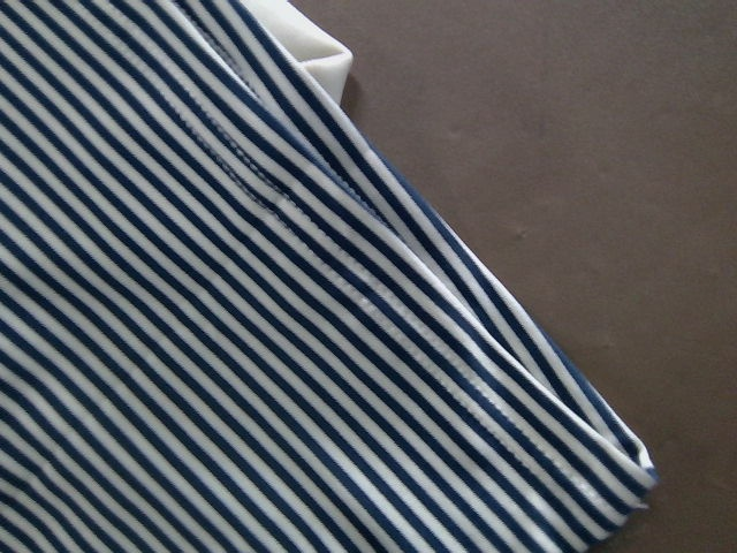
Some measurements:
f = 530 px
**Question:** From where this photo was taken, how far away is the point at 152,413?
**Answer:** 15.4 cm.

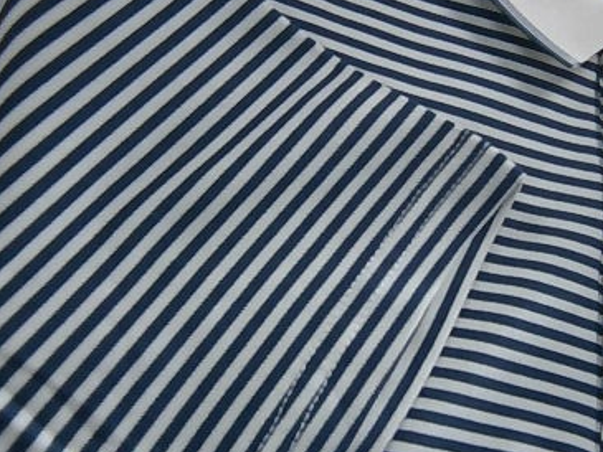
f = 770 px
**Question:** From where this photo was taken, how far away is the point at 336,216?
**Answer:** 20.9 cm.

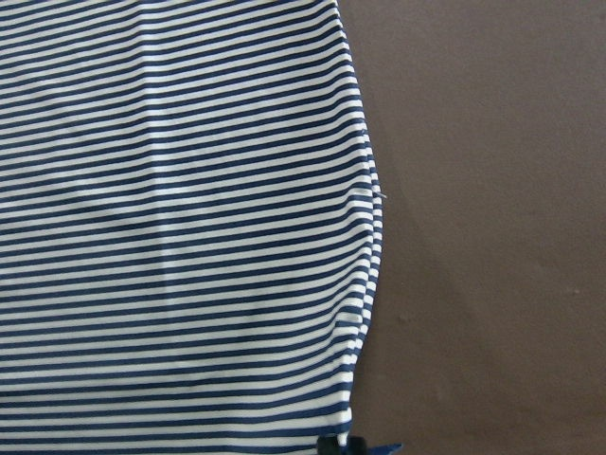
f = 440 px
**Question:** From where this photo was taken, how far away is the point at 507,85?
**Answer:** 21.1 cm.

